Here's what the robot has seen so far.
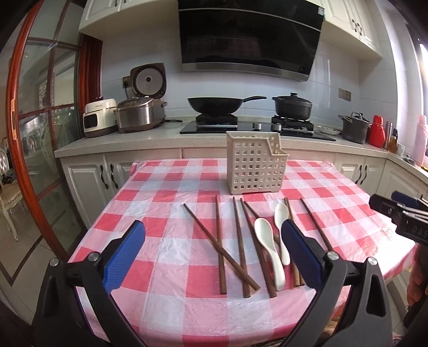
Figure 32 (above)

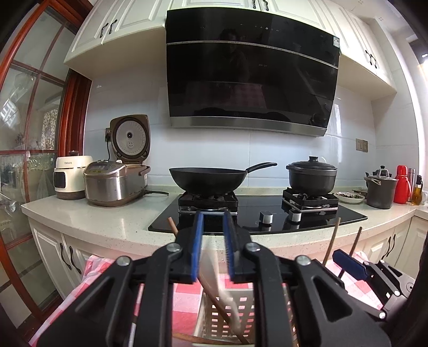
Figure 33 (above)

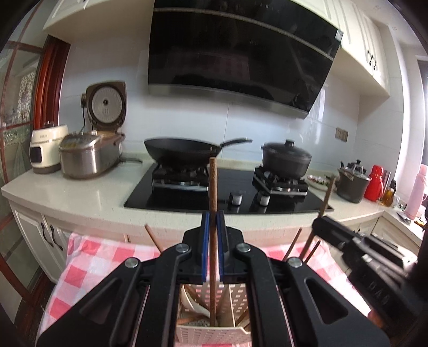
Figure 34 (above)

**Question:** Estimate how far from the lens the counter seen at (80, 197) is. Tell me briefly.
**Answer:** The depth is 41.8 cm.

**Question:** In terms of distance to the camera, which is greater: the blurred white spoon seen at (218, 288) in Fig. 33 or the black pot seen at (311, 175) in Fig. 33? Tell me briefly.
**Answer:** The black pot.

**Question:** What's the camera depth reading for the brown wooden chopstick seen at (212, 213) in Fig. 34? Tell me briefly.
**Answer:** Approximately 12.0 cm.

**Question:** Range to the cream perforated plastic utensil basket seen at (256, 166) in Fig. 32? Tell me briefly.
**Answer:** 38.7 cm.

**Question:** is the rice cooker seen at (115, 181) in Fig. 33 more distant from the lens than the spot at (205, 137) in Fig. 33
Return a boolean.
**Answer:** false

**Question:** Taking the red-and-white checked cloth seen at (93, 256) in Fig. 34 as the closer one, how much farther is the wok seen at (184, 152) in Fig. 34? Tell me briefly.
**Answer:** My estimate is 20.0 cm.

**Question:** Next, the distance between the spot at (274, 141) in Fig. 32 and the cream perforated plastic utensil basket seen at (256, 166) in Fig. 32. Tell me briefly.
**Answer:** roughly 11.8 cm

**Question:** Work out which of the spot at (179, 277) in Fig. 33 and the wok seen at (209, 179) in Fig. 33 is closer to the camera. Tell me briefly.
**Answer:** The spot at (179, 277) in Fig. 33 is closest.

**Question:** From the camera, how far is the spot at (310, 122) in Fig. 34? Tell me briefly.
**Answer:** I'd estimate 96.7 cm.

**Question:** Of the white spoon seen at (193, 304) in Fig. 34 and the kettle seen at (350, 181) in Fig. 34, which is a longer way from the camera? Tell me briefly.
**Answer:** The kettle is farther.

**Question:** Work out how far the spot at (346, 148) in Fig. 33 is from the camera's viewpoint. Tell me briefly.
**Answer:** About 91.7 cm from the camera.

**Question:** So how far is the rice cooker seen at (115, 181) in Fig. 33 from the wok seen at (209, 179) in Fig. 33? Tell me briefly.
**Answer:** I'd say 38.1 cm.

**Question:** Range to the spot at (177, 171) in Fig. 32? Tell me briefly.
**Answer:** The camera is 55.6 cm from the spot at (177, 171) in Fig. 32.

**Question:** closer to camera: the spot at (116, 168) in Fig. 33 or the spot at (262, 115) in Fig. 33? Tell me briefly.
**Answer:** Should be the spot at (116, 168) in Fig. 33.

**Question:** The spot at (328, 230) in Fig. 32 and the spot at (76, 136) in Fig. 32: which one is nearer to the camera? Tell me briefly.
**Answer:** The closer one is the spot at (328, 230) in Fig. 32.

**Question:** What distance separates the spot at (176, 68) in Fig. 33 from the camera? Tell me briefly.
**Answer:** Around 64.5 cm.

